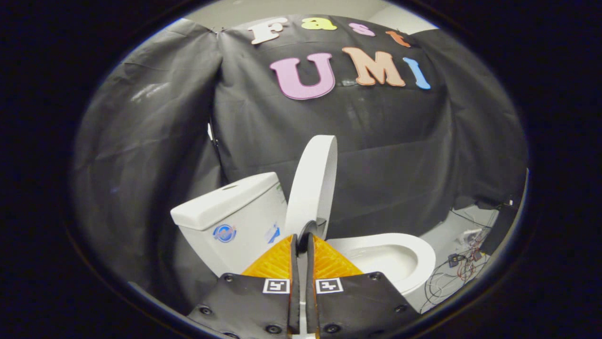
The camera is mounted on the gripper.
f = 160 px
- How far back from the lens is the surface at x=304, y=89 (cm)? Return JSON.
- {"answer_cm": 63.8}
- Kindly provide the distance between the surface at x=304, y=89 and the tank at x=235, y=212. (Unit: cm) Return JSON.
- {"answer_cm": 65.2}
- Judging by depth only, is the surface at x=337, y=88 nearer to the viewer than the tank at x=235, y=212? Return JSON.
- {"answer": false}
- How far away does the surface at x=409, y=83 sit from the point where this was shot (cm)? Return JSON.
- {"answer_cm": 58.9}
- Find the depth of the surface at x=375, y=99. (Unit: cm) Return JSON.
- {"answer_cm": 63.4}
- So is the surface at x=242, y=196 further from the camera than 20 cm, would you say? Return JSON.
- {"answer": true}
